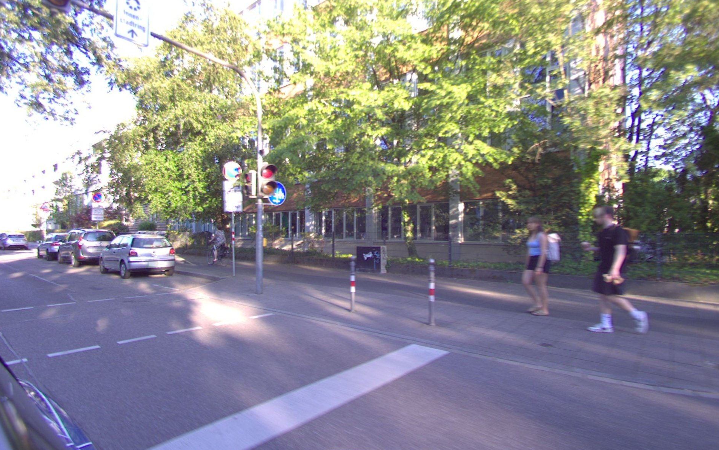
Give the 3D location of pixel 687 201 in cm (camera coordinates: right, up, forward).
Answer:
(974, 69, 1138)

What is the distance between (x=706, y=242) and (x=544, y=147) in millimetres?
4464

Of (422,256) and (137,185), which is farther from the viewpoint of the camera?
(137,185)

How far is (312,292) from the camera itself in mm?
11085

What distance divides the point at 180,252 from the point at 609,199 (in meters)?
24.2

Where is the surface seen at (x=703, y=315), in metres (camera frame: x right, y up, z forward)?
(6.69, -1.72, 7.46)

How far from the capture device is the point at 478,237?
41.5 ft

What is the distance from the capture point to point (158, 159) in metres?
19.2

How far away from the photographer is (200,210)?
20038mm

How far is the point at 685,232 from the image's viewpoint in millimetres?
9693

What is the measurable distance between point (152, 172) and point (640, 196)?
23759mm

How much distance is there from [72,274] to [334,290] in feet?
42.7

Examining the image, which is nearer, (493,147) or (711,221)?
(711,221)

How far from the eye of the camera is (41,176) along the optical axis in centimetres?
7116

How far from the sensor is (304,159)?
12166 millimetres

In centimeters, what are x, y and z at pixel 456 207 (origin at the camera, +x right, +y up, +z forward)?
(403, 72, 1581)

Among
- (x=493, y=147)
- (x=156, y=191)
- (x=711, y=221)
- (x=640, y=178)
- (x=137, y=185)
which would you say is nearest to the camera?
(x=711, y=221)

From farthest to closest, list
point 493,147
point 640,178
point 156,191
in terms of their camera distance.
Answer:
point 156,191
point 493,147
point 640,178

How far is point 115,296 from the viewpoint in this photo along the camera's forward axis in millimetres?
10704

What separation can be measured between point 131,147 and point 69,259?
5.98 metres

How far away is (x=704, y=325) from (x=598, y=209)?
13.1ft

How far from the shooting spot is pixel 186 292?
11.6 m
